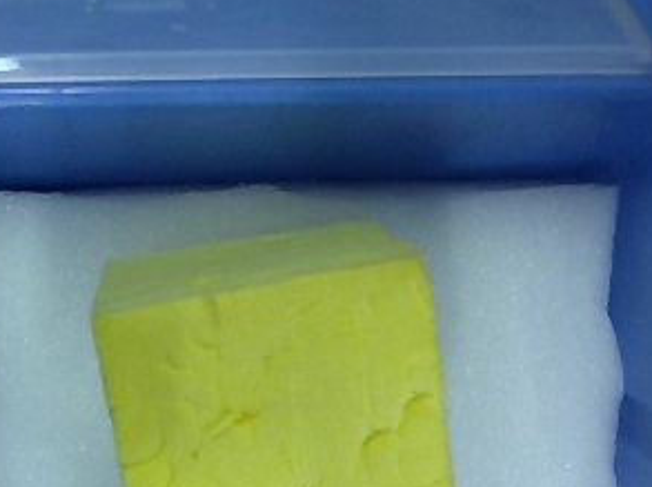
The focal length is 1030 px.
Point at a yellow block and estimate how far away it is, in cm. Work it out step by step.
Location: (270, 363)
Edge pixels: (118, 448), (443, 394)
Apparent span = sqrt((443 - 118)^2 + (448 - 394)^2) = 329 px
Real span ≈ 5.9 cm
Depth = focal length * real span / apparent span = 1030 * 5.9 / 329 = 18.5 cm
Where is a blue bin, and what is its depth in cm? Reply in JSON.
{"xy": [626, 70], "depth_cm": 19.9}
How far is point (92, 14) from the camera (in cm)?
20.8
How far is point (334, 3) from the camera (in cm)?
20.9
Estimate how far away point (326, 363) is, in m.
0.18
